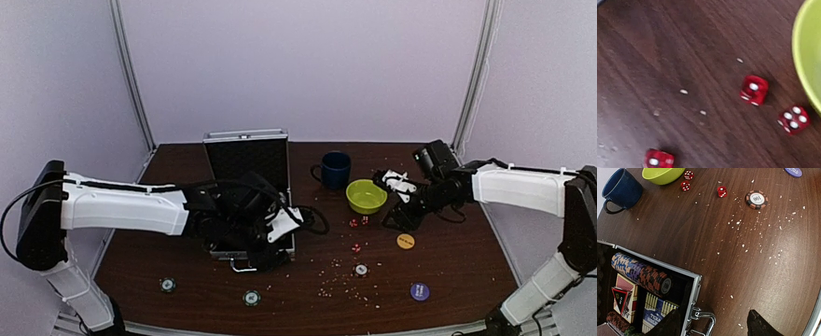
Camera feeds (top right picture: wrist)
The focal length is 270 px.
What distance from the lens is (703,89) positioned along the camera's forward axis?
196 mm

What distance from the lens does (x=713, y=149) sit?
18.1 centimetres

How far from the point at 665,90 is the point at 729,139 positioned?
0.060 meters

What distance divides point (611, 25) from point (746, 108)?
0.140m

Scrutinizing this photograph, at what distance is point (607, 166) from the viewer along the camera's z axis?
0.190 meters

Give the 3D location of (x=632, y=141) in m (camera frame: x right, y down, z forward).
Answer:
(-0.058, 0.041, 0.192)

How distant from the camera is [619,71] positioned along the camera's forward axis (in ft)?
0.697

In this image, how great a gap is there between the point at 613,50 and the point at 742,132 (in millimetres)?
127

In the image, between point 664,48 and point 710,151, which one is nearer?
point 710,151

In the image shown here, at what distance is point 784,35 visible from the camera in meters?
0.200

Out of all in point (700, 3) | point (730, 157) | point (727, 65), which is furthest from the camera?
point (700, 3)

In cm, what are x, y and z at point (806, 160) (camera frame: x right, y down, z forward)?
(6.5, 5.2, 16.8)

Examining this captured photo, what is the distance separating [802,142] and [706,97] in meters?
0.075

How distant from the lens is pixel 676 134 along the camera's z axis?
7.43 inches

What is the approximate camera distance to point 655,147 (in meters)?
0.188

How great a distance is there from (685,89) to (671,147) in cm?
4.2

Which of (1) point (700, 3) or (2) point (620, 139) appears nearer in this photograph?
(2) point (620, 139)

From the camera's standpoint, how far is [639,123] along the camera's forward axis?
0.642ft

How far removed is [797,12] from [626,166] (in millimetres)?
178

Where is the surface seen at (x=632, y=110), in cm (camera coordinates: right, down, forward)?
(-5.9, 1.9, 20.0)

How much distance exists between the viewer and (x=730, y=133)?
18.3 centimetres

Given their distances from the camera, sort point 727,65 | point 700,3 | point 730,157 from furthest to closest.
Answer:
point 700,3 → point 727,65 → point 730,157
